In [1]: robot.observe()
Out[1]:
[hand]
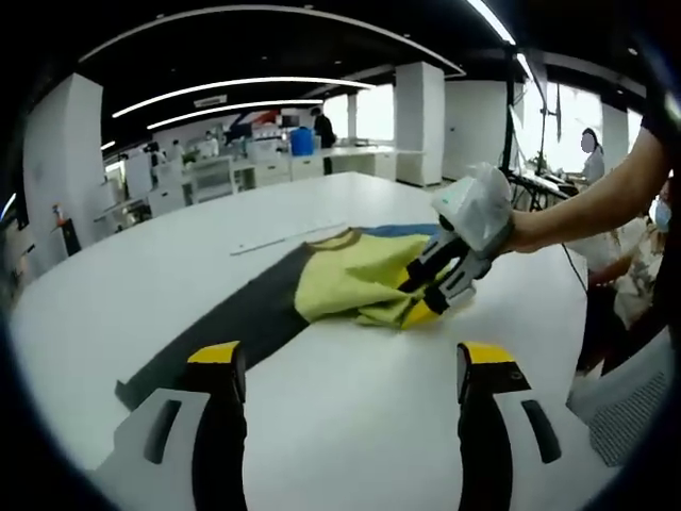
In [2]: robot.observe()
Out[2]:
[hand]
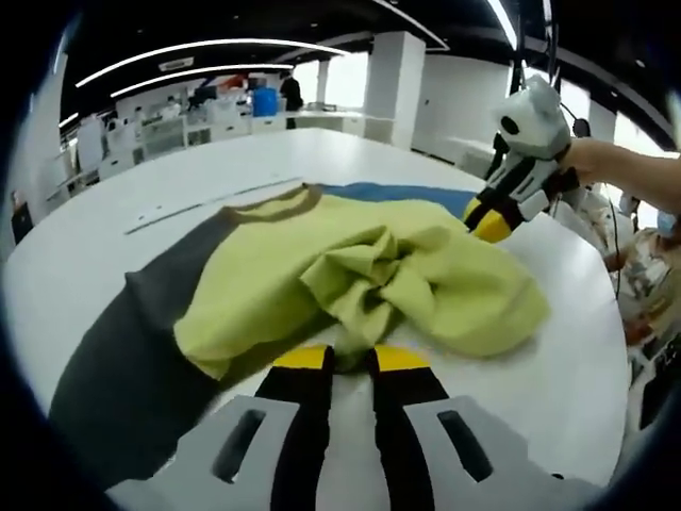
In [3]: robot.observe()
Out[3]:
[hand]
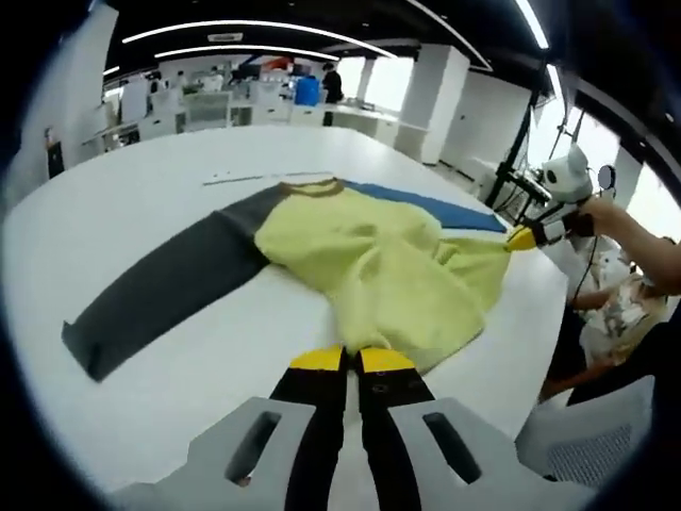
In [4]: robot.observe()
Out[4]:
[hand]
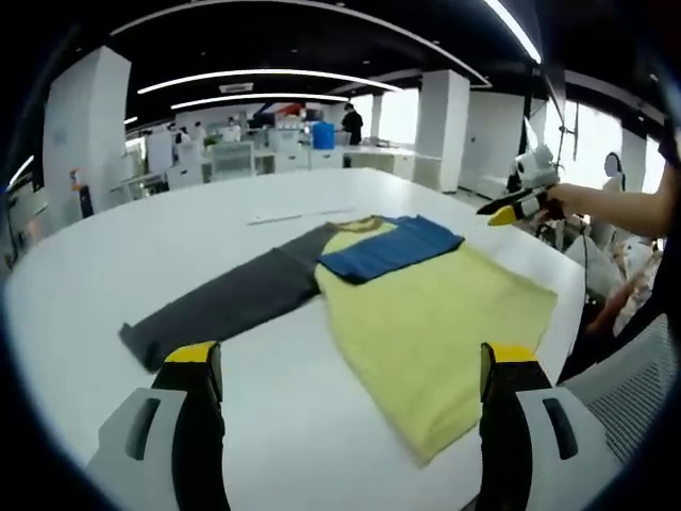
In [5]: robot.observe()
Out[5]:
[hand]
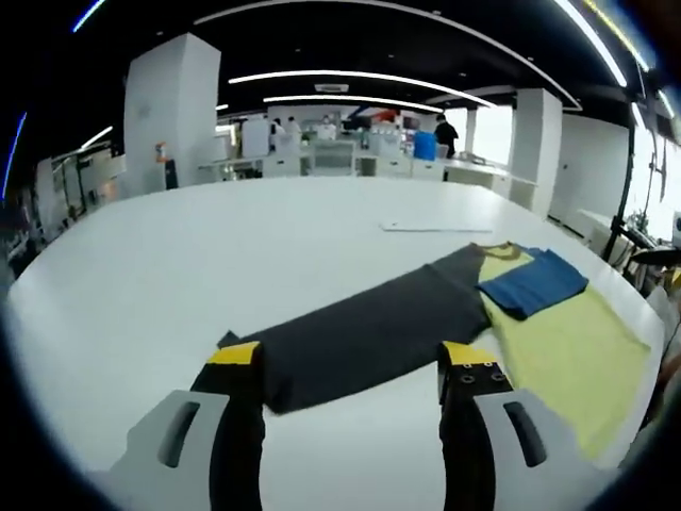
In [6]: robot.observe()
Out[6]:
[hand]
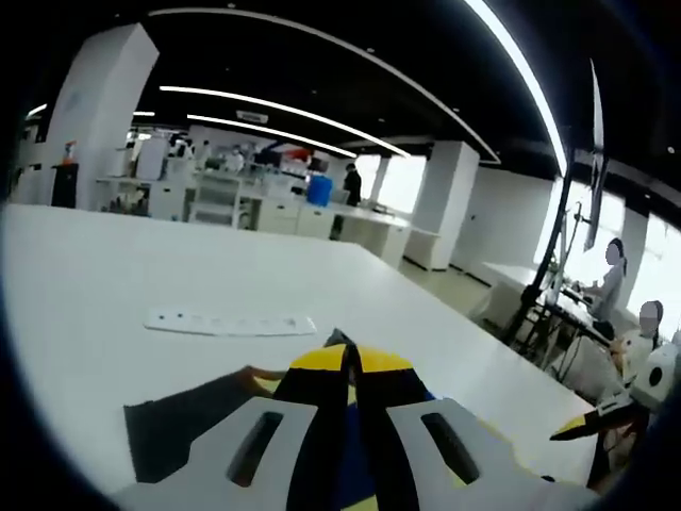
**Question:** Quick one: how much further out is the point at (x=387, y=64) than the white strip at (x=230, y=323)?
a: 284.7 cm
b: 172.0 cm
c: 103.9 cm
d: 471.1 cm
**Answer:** b

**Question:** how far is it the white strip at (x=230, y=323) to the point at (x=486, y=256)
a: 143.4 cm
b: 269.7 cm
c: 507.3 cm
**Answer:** c

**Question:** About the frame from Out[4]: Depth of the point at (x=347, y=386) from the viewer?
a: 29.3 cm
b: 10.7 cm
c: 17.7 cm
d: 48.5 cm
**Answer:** c

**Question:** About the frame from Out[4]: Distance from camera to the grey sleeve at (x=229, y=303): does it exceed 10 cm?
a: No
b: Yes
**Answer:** b

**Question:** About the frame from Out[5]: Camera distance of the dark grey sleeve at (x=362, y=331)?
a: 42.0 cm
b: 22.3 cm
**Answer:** b

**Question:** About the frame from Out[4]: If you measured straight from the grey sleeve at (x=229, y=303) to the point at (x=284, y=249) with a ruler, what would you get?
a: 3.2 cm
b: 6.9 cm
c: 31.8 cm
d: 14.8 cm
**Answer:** d

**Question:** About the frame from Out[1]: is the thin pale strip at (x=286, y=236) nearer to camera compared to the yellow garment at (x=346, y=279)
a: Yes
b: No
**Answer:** b

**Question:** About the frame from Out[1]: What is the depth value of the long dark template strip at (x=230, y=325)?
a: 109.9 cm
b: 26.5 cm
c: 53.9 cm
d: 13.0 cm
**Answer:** b

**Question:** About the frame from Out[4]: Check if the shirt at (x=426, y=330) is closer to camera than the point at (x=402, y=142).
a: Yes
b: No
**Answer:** a

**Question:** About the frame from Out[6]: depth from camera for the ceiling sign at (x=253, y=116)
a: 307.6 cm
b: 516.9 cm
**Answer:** b

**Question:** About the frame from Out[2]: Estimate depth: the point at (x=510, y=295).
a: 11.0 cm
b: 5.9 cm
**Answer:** a

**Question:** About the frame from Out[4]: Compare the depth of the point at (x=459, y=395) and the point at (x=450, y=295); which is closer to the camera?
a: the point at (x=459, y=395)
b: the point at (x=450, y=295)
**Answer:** a

